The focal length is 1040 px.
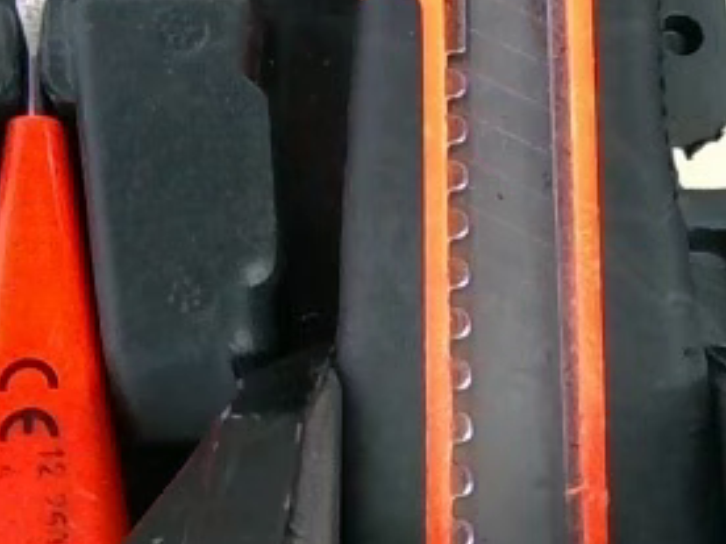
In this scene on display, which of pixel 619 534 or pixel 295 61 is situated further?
pixel 295 61

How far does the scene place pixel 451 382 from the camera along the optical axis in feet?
0.291

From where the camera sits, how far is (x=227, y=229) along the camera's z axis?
106 mm

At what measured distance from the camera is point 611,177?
0.089 meters

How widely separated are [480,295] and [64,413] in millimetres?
41

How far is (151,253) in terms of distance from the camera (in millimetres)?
104

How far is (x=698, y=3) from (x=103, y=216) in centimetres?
6.8

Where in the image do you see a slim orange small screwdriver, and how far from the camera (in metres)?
(30, 487), 0.097 metres

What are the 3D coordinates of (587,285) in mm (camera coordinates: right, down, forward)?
(19, 1, 87)

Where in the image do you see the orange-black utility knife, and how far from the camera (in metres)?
(503, 356), 0.089 metres

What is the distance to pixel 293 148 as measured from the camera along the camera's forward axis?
0.123 meters

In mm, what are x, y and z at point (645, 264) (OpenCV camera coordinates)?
(24, -1, 87)

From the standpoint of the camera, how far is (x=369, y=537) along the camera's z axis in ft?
0.268

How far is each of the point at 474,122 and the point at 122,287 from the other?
1.47 inches

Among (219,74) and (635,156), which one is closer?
(635,156)

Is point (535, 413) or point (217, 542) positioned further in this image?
point (535, 413)

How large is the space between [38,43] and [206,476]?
0.061 m

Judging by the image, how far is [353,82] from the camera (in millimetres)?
96

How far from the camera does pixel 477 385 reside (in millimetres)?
89
